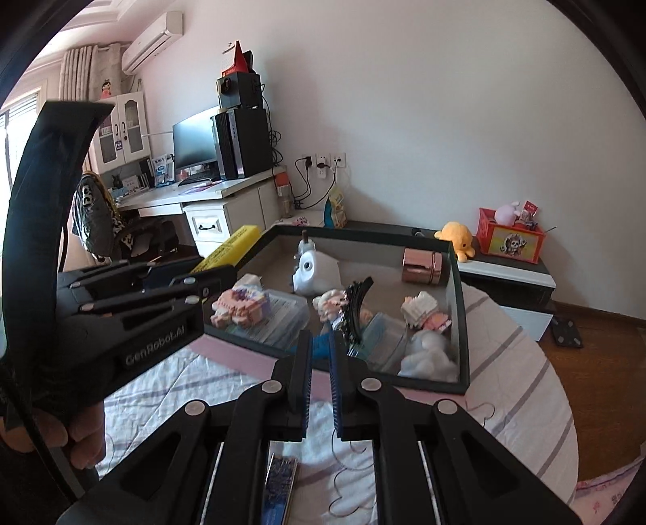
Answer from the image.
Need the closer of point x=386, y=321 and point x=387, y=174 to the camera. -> point x=386, y=321
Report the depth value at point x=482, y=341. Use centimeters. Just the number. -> 22.2
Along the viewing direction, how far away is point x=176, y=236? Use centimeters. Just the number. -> 161.6
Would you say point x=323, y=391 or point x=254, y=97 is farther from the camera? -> point x=254, y=97
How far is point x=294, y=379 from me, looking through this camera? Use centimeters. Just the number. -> 8.6
